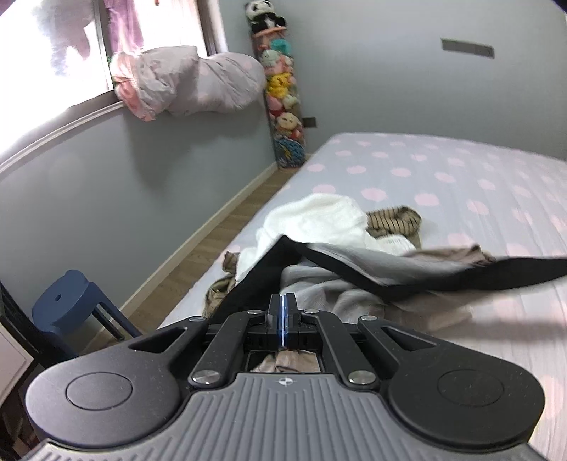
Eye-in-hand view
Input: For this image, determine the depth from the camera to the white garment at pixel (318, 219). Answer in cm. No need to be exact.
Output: 52
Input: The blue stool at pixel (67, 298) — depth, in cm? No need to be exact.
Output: 59
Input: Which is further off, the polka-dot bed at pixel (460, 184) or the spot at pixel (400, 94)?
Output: spot at pixel (400, 94)
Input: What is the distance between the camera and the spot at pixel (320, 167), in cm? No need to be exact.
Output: 90
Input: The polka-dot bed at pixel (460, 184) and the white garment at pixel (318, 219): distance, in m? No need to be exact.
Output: 0.51
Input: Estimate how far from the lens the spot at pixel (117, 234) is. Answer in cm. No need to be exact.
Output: 102
